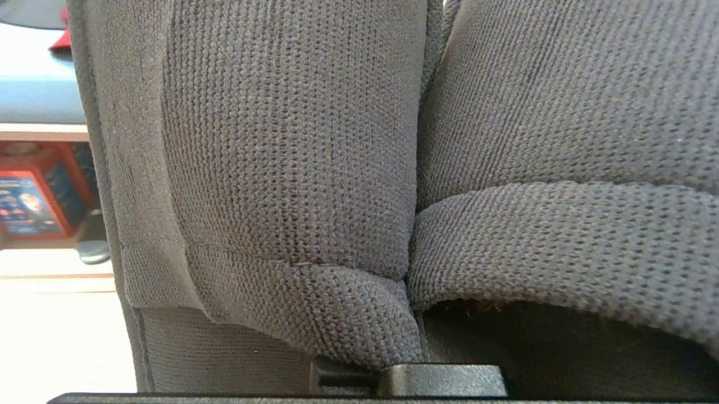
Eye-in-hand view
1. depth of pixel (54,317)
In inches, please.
30.3 in from the camera.
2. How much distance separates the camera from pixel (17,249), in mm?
Roughly 831 mm.
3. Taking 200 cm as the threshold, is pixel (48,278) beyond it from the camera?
No
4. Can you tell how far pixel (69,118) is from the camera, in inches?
Maybe 22.8 in.
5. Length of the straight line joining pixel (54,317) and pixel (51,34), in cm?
Best guess: 57.4 cm.
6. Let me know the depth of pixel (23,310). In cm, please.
Estimated at 77.7 cm.
